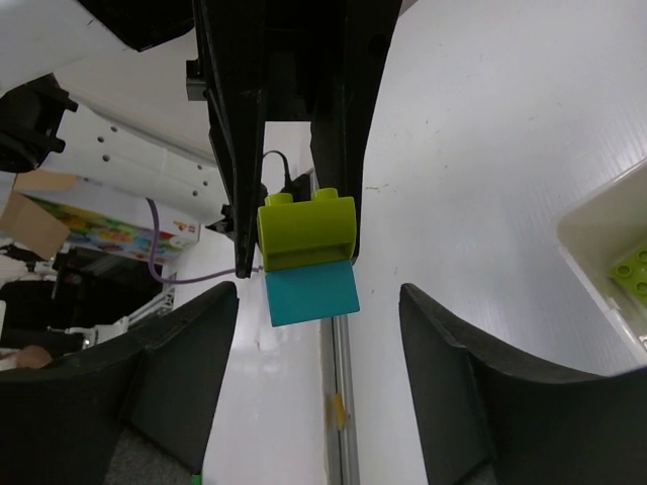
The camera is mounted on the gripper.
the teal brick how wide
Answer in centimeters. Measured across, the teal brick comes to 1.9 centimeters.
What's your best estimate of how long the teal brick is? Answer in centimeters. Based on the photo, the length of the teal brick is estimated at 3.3 centimeters.
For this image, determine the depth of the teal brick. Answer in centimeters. Looking through the camera, the teal brick is about 14.5 centimeters away.
